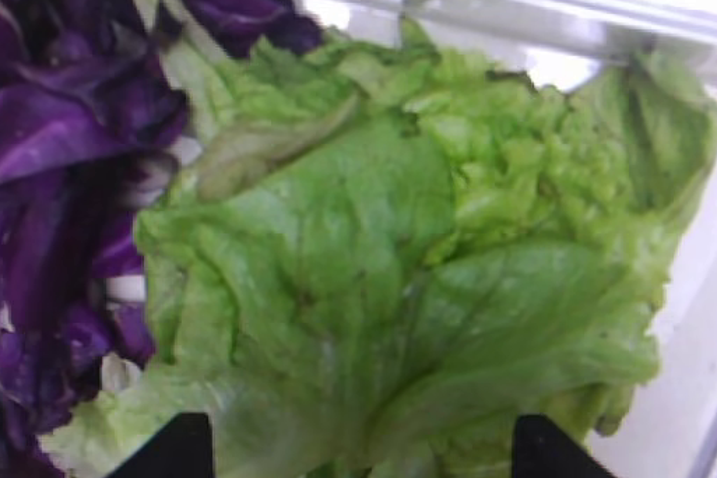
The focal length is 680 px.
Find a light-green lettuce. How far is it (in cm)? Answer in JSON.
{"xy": [403, 287], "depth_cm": 12.3}
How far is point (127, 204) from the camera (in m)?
0.150
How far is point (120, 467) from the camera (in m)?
0.096
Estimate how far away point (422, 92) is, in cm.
12.7
